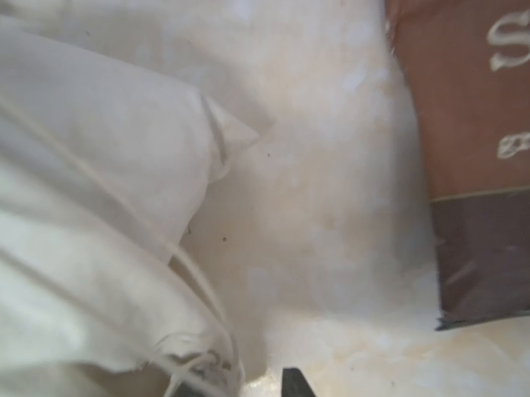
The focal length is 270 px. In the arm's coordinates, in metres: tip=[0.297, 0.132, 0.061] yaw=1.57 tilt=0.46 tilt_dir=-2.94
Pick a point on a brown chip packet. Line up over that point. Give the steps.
Brown chip packet: at (513, 34)
Going straight down, the gripper lands at: (253, 320)
Offset right in the picture ≈ 0.094 m
Offset up in the picture ≈ 0.113 m
Picture right, in the arm's axes = (cos(yaw), sin(yaw)) = (cos(1.57), sin(1.57)) = (0.001, 1.000)
Picture up, in the arm's axes = (-sin(yaw), cos(yaw)) = (-1.000, 0.001)
Move = offset right × picture right + offset up × picture up = 0.094 × (0.001, 1.000) + 0.113 × (-1.000, 0.001) = (-0.113, 0.094) m
Goal = tip + move = (0.297, 0.132) + (-0.113, 0.094) = (0.184, 0.226) m
Distance to move = √((-0.113)² + 0.094²) = 0.147 m
Lined up to begin with (within 0.02 m)? 0.147 ≥ 0.02, so no
